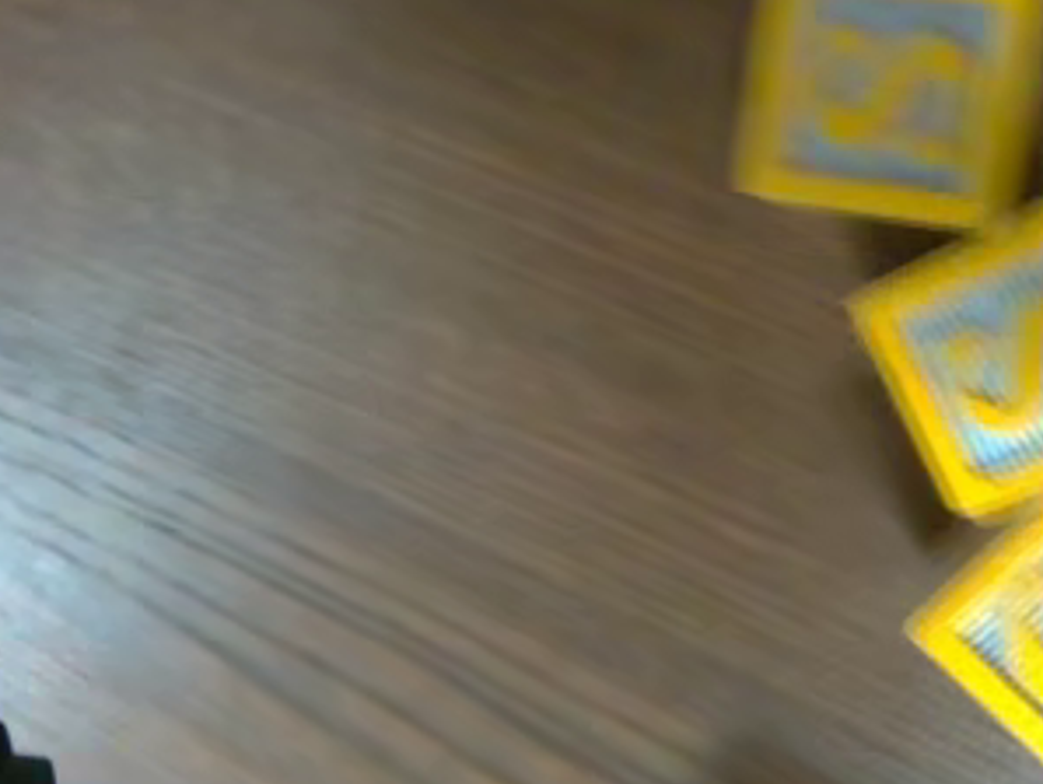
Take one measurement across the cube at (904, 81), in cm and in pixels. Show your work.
Real size ≈ 3.4 cm
Opposite edges: (749, 58), (1036, 101)
Size in the image = √((1036 - 749)² + (101 - 58)²) = 290 px
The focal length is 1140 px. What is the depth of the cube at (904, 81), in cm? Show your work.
Depth = focal length · real size / size in the image = 1140 · 3.4 / 290 = 13.4 cm
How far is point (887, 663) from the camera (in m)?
0.174
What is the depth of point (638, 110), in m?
0.175
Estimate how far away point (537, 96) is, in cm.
18.0
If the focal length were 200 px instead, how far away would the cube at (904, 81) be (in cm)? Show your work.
Depth = focal length · real size / size in the image = 200 · 3.4 / 290 = 2.3 cm
